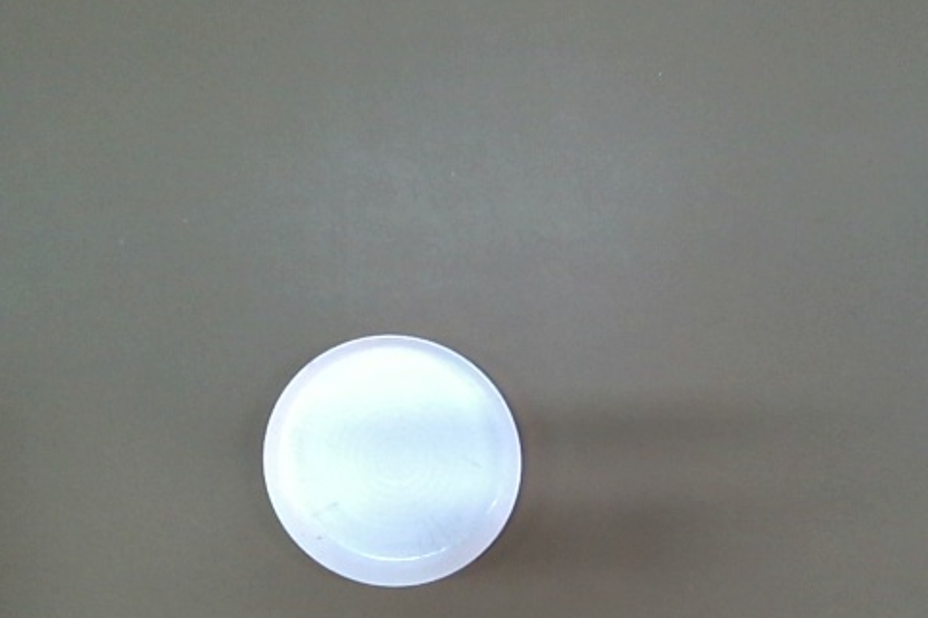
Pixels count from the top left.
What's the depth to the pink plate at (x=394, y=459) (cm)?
54.5 cm
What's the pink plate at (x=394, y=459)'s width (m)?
0.185 m
